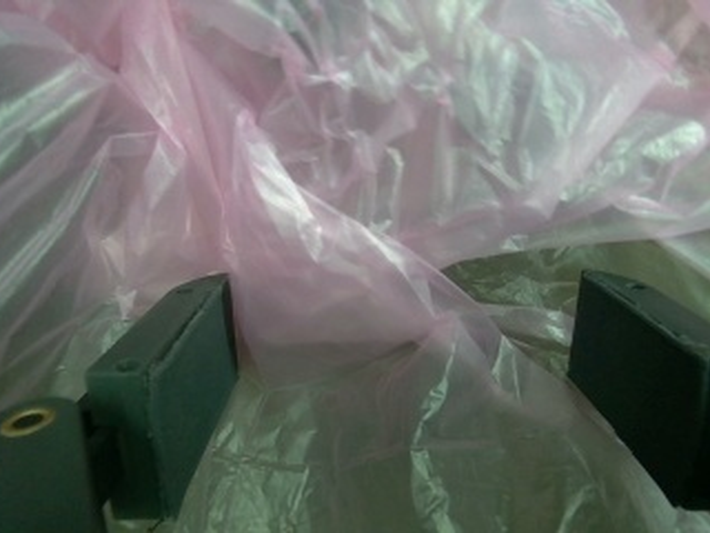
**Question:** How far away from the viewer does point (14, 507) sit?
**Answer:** Maybe 4.8 centimeters.

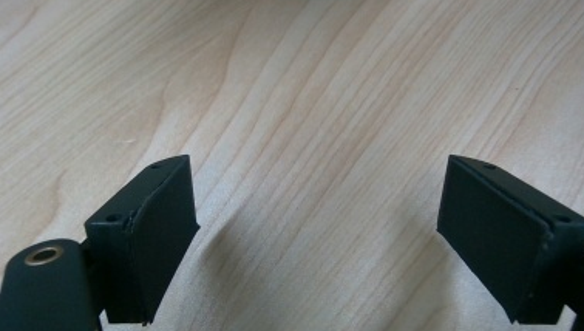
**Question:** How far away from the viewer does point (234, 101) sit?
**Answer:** Maybe 13.5 centimeters.

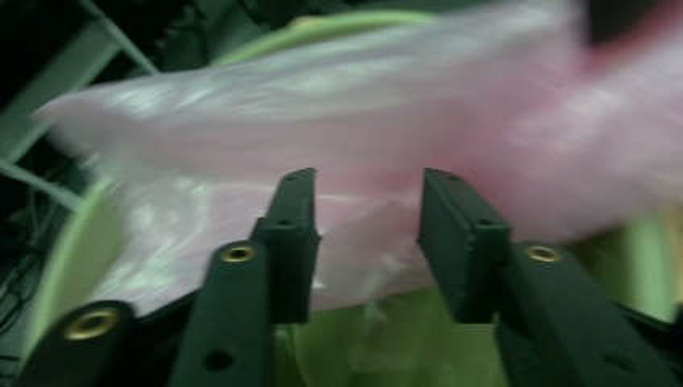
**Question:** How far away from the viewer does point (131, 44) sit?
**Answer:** Maybe 166.8 centimeters.

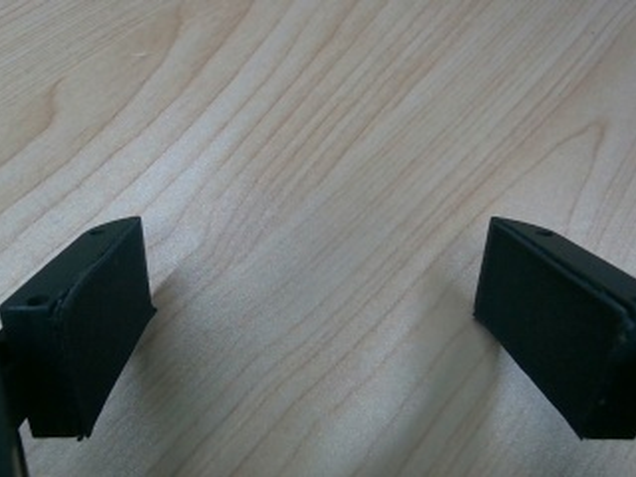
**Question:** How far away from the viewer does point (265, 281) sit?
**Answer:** Maybe 10.3 centimeters.

